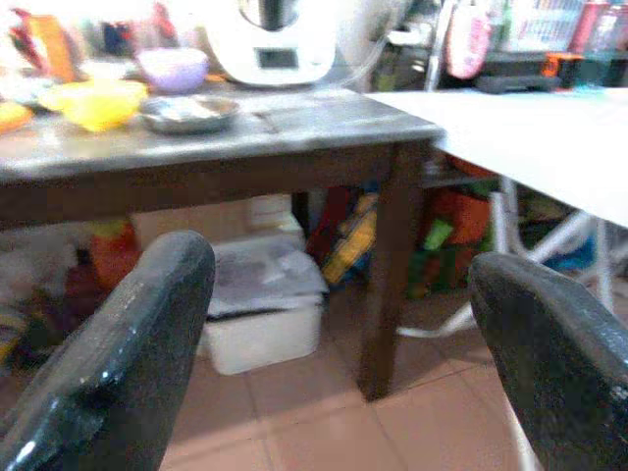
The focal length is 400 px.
How far from the camera would you say the surface at <287, 78> is?
[A] 45.8 centimetres
[B] 90.7 centimetres
[C] 179.7 centimetres
Answer: [B] 90.7 centimetres
How far from the camera would you say the surface at <110, 60> is?
[A] 157.9 centimetres
[B] 87.7 centimetres
Answer: [B] 87.7 centimetres
How far from the camera would you say the surface at <139, 225> is?
[A] 102.4 centimetres
[B] 24.9 centimetres
[C] 63.9 centimetres
[D] 39.9 centimetres
Answer: [A] 102.4 centimetres
How far from the camera would you say the surface at <137, 138> is?
[A] 91.8 centimetres
[B] 149.1 centimetres
[C] 56.5 centimetres
Answer: [C] 56.5 centimetres
How far from the camera would you say the surface at <105, 78> is?
[A] 560.9 centimetres
[B] 79.4 centimetres
[C] 152.3 centimetres
[D] 292.3 centimetres
Answer: [B] 79.4 centimetres
How far from the camera would you say the surface at <508, 143> is?
[A] 7.7 centimetres
[B] 56.8 centimetres
[C] 29.2 centimetres
[D] 15.0 centimetres
Answer: [B] 56.8 centimetres
Compute the norm of the vector from the surface at <105, 78> to the surface at <508, 143>.
[A] 75.6 centimetres
[B] 32.3 centimetres
[C] 49.4 centimetres
Answer: [A] 75.6 centimetres
How far away from the viewer does the surface at <541, 337> sit?
[A] 11.4 centimetres
[B] 7.3 centimetres
[C] 17.7 centimetres
Answer: [B] 7.3 centimetres
